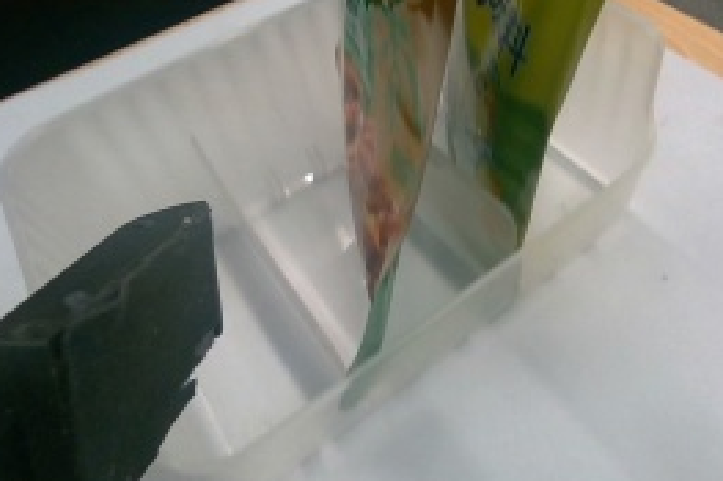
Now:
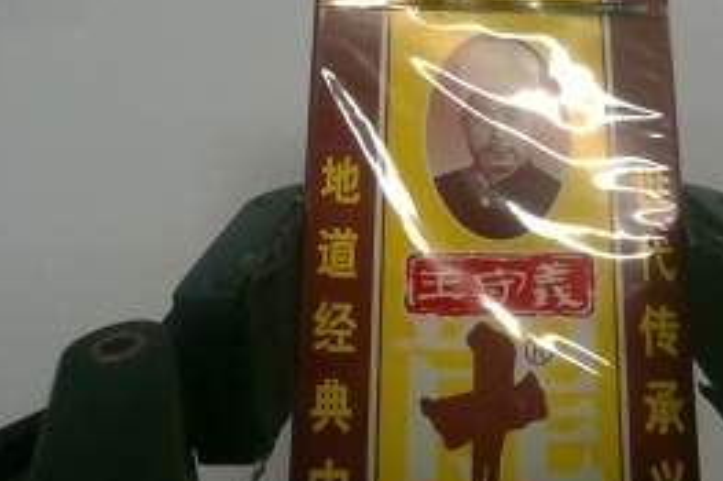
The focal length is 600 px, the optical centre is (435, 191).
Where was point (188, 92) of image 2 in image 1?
out of view
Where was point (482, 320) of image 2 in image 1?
out of view
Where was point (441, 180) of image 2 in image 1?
out of view
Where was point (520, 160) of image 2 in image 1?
out of view
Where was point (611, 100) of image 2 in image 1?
out of view
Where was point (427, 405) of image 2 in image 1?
out of view
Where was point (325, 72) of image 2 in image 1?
out of view
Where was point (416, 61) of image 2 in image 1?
out of view
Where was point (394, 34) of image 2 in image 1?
out of view
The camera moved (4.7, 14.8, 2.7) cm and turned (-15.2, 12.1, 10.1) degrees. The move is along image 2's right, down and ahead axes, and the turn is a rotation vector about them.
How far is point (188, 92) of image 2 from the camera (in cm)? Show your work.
Match in image 1: out of view, so can't triangulate
Depth by eye ≈ 17.7 cm
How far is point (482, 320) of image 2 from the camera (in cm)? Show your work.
Match in image 1: out of view, so can't triangulate
Depth by eye ≈ 8.3 cm
